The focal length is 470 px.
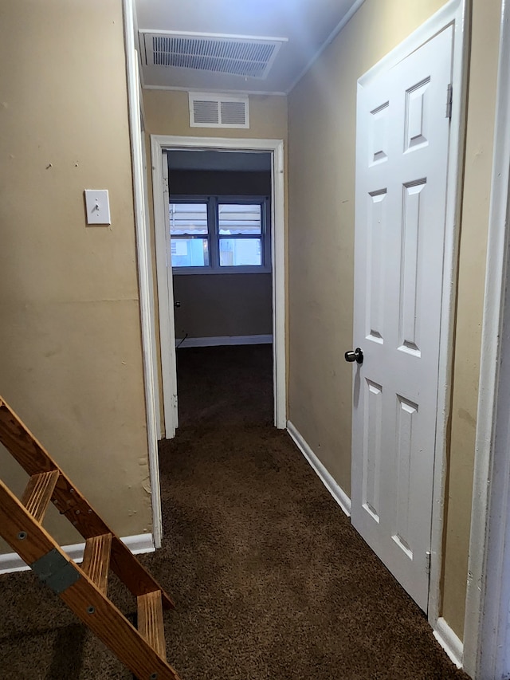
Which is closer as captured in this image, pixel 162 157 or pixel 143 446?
pixel 143 446

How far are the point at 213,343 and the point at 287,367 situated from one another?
11.0ft

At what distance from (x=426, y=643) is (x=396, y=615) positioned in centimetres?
14

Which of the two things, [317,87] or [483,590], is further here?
[317,87]

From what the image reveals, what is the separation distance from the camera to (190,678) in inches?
56.9

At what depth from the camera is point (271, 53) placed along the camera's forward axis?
249 cm

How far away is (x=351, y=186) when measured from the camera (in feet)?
7.06

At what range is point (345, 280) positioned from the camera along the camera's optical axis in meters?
2.26

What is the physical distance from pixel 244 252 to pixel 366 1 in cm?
492

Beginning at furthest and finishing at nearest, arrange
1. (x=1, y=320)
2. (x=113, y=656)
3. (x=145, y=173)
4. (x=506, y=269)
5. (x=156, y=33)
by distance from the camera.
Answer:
(x=145, y=173) > (x=156, y=33) > (x=1, y=320) > (x=113, y=656) > (x=506, y=269)

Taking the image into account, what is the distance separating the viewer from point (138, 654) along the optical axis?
4.22ft

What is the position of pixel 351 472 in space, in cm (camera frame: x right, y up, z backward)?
(47, -64, -229)

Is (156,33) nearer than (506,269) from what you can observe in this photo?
No

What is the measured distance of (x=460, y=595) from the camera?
1468 mm

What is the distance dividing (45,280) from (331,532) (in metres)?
1.67

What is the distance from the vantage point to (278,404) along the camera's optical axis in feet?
11.5

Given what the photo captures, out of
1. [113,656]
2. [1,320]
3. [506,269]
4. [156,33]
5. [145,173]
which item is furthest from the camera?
[145,173]

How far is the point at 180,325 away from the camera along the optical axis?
21.5ft

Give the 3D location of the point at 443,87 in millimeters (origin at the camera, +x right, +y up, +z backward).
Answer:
(562, 753, -1411)

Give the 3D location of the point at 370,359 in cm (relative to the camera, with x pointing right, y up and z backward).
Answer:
(48, -8, -197)

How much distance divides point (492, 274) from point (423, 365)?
1.45ft

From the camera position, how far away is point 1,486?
44.3 inches

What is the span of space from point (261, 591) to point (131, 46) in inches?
84.0
